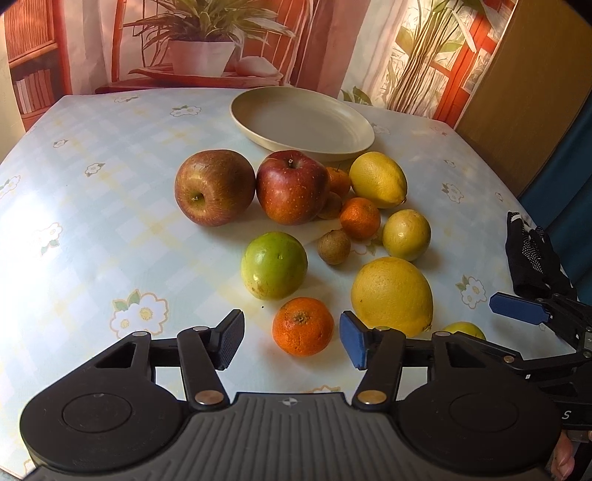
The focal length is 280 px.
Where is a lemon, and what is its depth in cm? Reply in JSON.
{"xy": [391, 293], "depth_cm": 16.9}
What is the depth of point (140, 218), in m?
0.221
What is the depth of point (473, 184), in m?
0.382
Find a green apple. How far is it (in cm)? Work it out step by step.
Location: (274, 264)
Edge pixels: (274, 232), (274, 299)
Span in pixels = 299 - 232 = 67 px
True span: about 4.5 cm
Depth = focal length * true span / span in pixels = 280 * 4.5 / 67 = 18.8 cm
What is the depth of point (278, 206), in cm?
20.8
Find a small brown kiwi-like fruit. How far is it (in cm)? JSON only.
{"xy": [333, 248], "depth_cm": 21.6}
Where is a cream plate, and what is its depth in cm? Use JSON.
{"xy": [311, 122], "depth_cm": 36.6}
